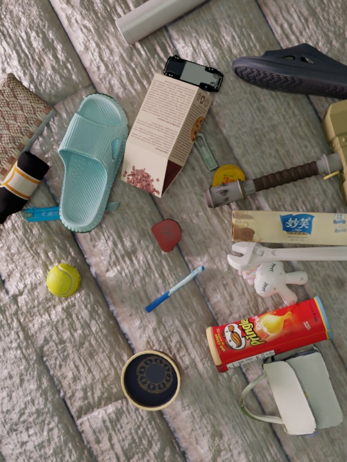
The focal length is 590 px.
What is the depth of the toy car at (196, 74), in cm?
111.3
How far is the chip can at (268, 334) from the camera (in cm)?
108.0
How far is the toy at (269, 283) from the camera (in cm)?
110.0
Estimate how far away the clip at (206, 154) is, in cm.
111.7
